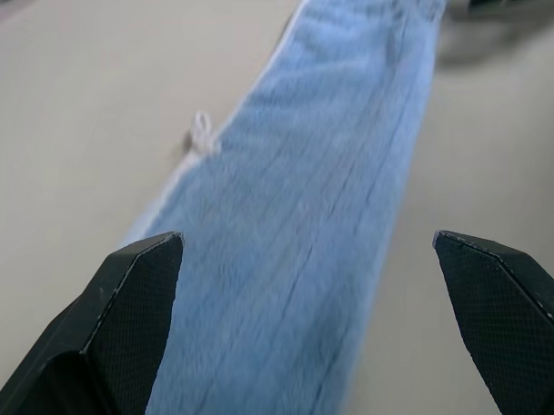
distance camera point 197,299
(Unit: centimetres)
15.2 cm.
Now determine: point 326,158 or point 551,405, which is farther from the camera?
Point 326,158.
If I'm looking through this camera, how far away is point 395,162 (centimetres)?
19.1 cm.
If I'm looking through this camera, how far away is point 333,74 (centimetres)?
23.9 cm.
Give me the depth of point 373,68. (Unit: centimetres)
24.0 cm.
